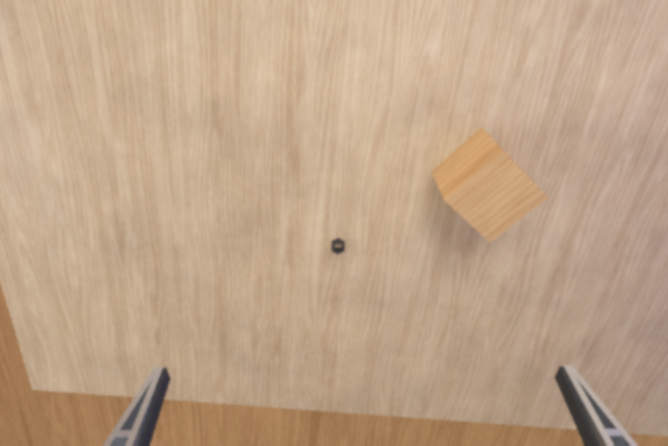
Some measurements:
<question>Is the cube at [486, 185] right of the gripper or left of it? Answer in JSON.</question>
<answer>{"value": "right"}</answer>
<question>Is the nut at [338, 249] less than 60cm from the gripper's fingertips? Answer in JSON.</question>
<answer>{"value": true}</answer>
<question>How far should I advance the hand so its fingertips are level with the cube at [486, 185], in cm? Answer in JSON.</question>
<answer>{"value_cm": 21.5}</answer>
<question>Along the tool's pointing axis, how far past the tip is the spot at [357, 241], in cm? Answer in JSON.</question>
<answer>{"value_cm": 25.7}</answer>
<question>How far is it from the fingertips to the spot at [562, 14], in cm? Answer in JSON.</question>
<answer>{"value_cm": 33.1}</answer>
